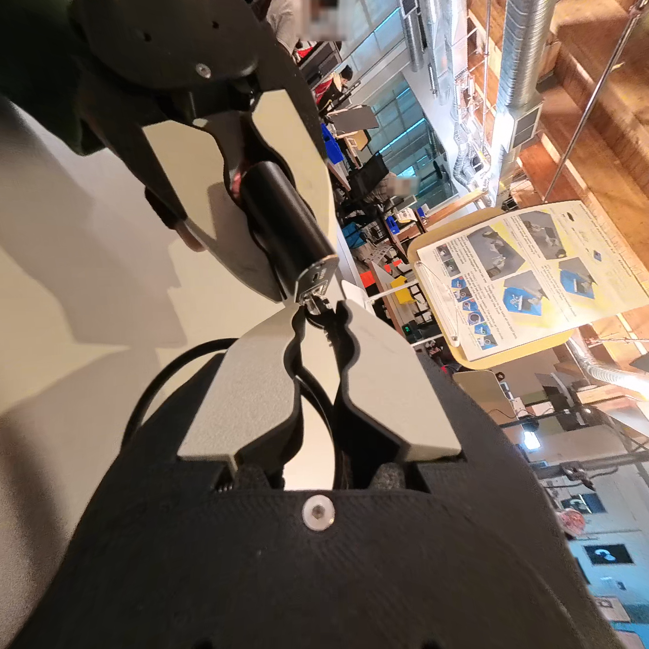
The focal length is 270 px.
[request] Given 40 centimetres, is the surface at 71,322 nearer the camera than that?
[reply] Yes.
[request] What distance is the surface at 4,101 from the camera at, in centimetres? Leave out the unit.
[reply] 19
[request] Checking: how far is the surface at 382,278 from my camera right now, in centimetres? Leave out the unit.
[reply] 200
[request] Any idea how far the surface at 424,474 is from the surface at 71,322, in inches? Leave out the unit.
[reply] 8
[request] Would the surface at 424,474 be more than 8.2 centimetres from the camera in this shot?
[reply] No.
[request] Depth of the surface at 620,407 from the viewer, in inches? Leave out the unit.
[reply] 187
